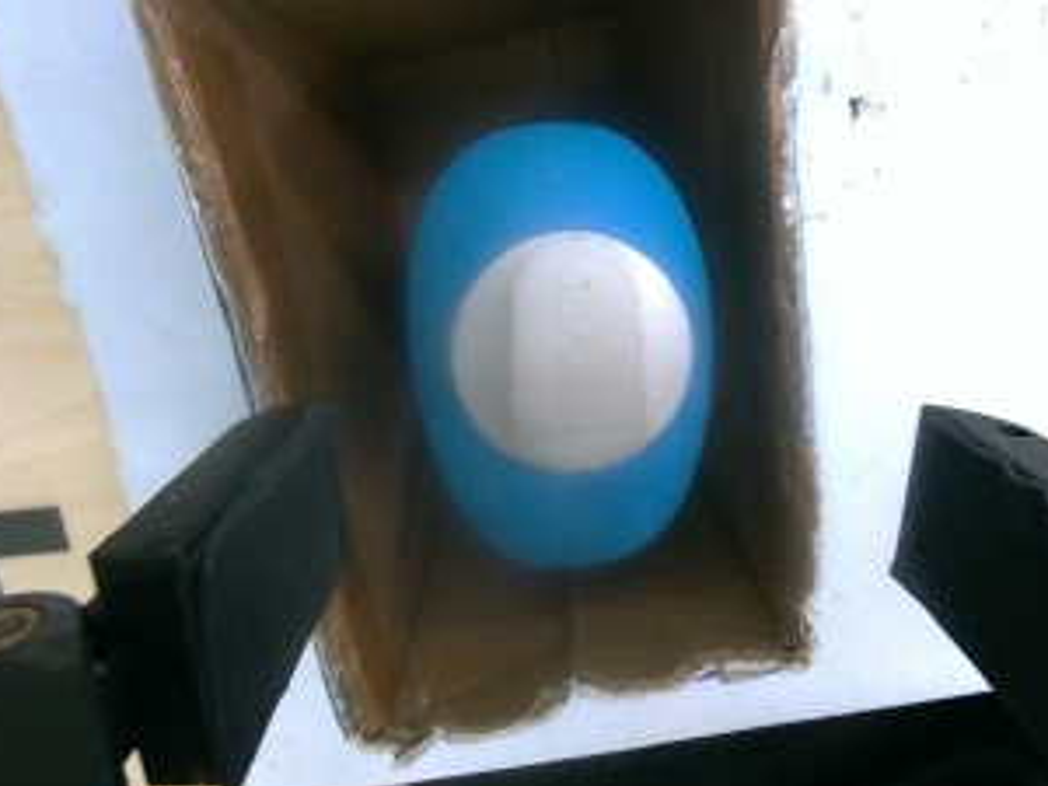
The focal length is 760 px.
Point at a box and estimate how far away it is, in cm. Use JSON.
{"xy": [330, 96], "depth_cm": 21.0}
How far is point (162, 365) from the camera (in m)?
0.30
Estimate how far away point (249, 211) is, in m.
0.14
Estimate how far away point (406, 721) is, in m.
0.16
